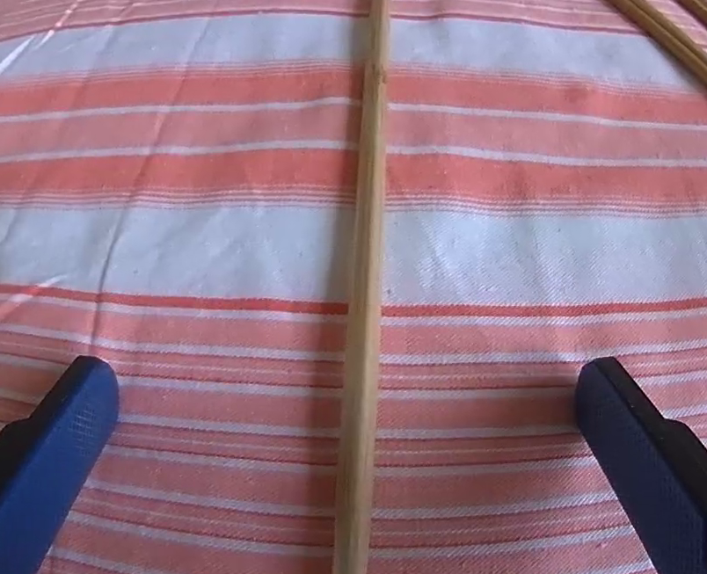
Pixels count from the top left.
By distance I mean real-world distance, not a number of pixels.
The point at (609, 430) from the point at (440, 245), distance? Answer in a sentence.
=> The distance separating the point at (609, 430) and the point at (440, 245) is roughly 5.9 cm.
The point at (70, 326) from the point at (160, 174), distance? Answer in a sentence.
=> The distance separating the point at (70, 326) and the point at (160, 174) is roughly 4.8 cm.
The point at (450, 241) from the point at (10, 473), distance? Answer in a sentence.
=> The distance separating the point at (450, 241) and the point at (10, 473) is roughly 10.6 cm.
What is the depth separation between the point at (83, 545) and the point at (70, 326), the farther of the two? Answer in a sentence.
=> The point at (70, 326) sits deeper in the scene than the point at (83, 545), by 2.4 cm.
